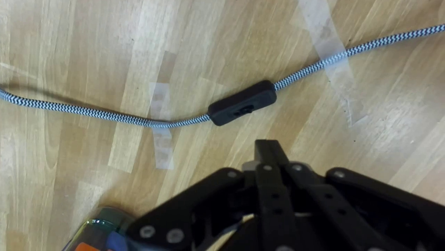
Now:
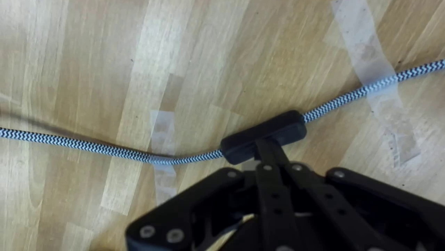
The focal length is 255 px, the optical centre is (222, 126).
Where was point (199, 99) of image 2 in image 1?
[190, 72]
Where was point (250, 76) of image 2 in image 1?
[231, 52]
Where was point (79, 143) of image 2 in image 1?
[89, 111]
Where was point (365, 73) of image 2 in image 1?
[323, 49]
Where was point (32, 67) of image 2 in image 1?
[46, 45]
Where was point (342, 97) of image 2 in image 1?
[305, 69]
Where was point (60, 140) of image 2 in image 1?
[72, 108]
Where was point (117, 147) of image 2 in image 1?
[122, 114]
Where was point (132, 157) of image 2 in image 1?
[134, 122]
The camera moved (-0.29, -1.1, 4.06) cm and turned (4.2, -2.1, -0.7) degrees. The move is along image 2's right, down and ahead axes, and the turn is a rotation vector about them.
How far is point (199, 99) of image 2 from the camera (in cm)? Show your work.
Match in image 1: (190, 72)
Lens distortion: small
Without the rotation = (190, 72) rotated by (-4.2, 2.1, 0.7) degrees = (200, 91)
Parallax in y = 91 - 99 = -8 px, too small to triangulate
Depth ≈ 17.6 cm
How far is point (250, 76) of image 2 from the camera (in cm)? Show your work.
Match in image 1: (231, 52)
Lens distortion: small
Without the rotation = (231, 52) rotated by (-4.2, 2.1, 0.7) degrees = (241, 72)
Parallax in x = 241 - 250 = -9 px, too small to triangulate
Depth ≈ 16.7 cm
